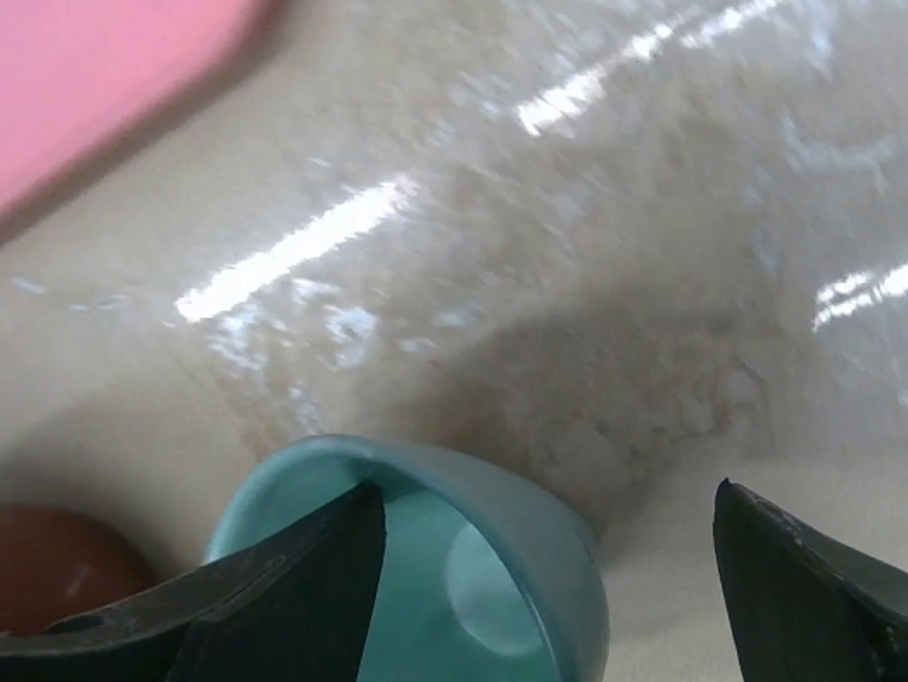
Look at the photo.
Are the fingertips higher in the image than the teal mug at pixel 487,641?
Yes.
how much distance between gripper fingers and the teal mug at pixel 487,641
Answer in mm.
49 mm.
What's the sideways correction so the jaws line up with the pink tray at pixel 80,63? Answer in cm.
Left by 10.1 cm.
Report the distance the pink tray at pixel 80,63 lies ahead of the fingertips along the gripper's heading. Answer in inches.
2.8 in.
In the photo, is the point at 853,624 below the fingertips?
Yes.
